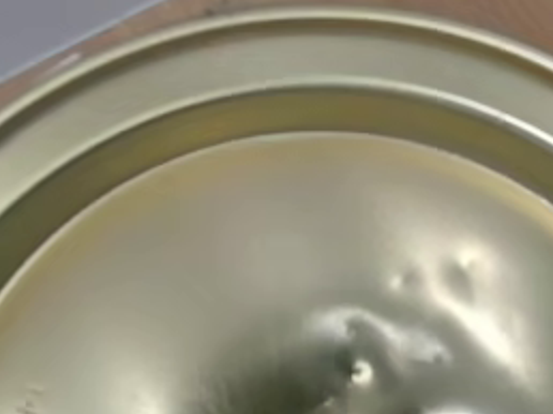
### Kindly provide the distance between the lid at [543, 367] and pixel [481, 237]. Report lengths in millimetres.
25 millimetres.

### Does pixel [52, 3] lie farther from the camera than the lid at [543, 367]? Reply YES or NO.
YES.

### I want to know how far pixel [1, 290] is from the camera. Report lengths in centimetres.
15.3 centimetres.

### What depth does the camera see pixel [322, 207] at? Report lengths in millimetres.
146 millimetres.

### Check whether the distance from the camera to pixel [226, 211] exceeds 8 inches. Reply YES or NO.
NO.

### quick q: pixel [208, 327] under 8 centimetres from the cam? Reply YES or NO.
NO.

